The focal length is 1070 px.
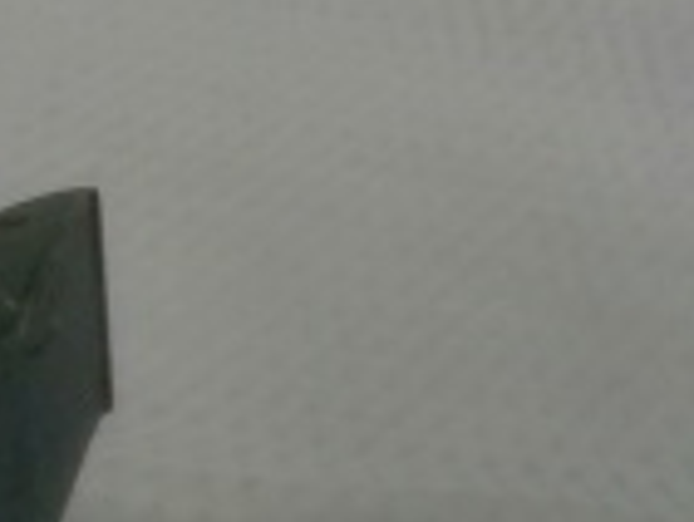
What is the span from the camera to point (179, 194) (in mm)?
206

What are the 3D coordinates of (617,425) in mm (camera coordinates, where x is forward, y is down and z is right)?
(186, 28, 46)

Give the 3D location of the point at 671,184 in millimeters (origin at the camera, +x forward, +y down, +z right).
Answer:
(211, -15, 64)

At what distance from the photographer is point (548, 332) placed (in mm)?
195

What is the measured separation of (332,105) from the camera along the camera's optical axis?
0.22 metres

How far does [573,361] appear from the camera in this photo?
0.631 ft

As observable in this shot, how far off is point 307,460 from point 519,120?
0.08 metres

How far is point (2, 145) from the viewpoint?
8.38 inches

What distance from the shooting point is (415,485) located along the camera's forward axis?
0.18 m

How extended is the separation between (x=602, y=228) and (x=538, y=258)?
1.5cm

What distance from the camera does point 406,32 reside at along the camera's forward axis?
0.757 feet

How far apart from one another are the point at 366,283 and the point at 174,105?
0.06m

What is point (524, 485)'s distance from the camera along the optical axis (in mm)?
180

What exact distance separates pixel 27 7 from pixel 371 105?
81 mm

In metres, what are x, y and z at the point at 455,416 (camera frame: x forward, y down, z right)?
(0.186, 0.026, 0.018)

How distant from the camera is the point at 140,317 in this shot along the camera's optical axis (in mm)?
193

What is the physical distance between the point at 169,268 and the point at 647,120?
0.10 m

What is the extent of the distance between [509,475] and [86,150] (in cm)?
10.3
